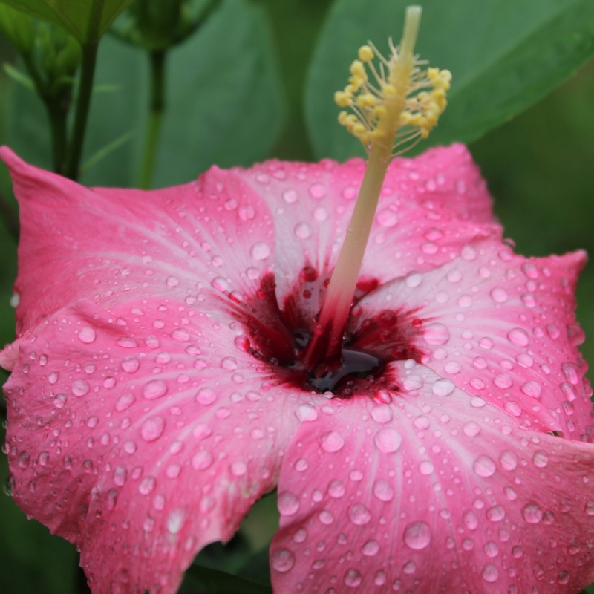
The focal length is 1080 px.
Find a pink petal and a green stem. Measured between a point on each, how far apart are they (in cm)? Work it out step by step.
Pink petal: at (397, 232), depth ≈ 23.2 cm
Green stem: at (82, 108), depth ≈ 22.0 cm
Difference across the image ≈ 7.0 cm
Depth difference = 23.2 − 22.0 = 1.2 cm
Total distance = √(difference across the image² + depth difference²) = √(7.0² + 1.2²) = 7.1 cm
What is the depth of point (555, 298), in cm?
22.0
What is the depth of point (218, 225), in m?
0.220
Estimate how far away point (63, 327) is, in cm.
19.0
